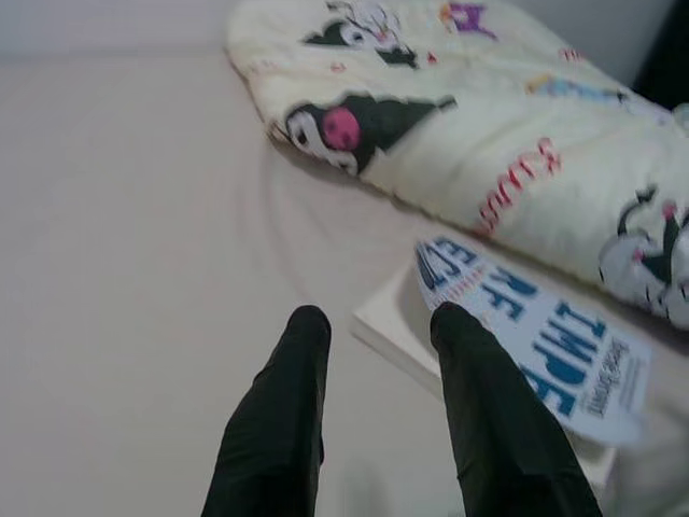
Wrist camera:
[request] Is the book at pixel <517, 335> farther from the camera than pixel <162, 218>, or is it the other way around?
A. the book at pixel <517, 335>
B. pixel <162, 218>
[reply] B
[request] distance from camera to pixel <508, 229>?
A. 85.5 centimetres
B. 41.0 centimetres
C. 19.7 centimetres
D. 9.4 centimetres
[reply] B
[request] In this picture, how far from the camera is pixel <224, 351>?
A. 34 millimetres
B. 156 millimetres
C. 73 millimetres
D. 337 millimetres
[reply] D
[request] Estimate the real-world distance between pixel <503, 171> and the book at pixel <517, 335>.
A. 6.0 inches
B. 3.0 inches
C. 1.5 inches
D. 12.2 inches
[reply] A
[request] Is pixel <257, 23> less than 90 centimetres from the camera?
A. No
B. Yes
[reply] B
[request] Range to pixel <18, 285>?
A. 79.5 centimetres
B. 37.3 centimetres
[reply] B
